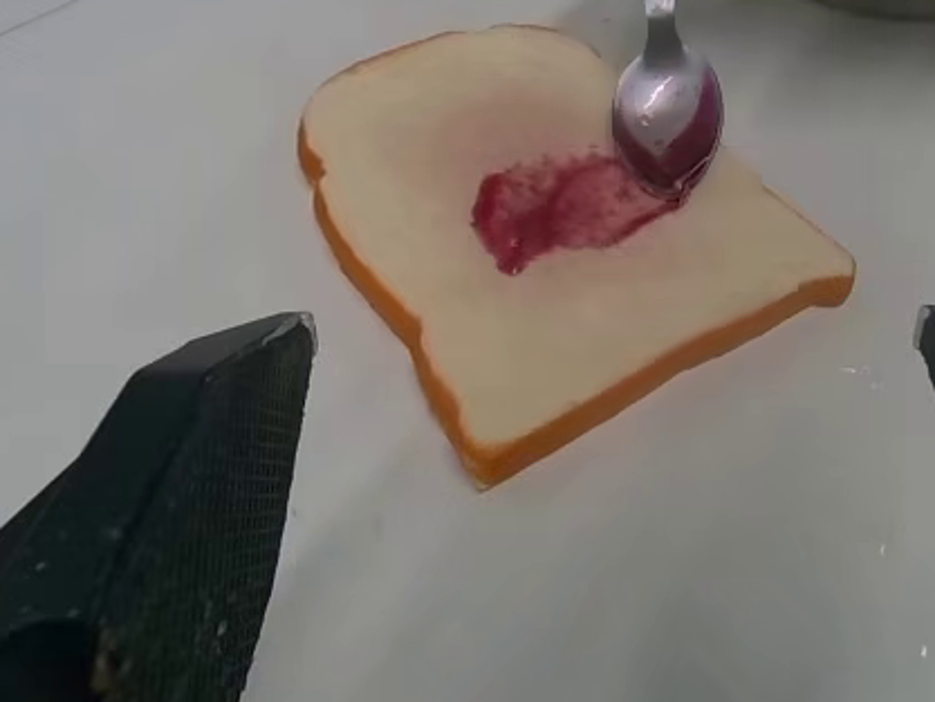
Q: What is the maximum extent of the jam near (534, 209)? Measure in centimeters. Round it.
A: About 4 cm.
Q: Give me the range from the camera to the spoon. Measure in centimeters. Round it.
A: About 22 cm.
